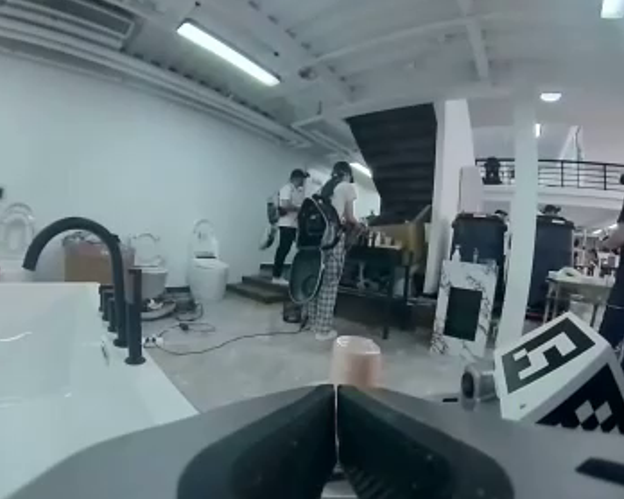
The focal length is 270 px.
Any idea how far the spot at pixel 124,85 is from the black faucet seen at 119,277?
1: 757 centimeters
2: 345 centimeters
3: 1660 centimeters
2
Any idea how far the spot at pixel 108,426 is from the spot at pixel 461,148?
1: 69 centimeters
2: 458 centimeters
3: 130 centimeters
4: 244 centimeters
2
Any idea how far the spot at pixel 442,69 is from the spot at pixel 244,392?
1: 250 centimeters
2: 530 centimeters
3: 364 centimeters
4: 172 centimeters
3
